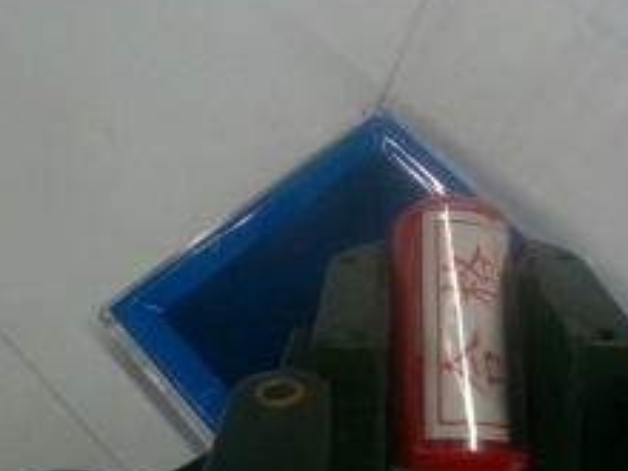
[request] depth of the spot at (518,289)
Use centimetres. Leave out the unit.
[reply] 9.1
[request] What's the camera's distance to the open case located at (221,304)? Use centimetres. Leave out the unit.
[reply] 14.1
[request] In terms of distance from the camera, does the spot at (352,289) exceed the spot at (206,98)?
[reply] No.
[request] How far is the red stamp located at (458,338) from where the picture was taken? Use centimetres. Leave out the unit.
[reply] 8.5
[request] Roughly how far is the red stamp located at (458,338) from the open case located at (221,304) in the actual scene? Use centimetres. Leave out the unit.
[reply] 6.9
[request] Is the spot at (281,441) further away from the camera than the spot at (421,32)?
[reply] No.
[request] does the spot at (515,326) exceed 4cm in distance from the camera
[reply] Yes.
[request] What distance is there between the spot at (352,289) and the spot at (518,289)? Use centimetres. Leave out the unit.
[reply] 2.5
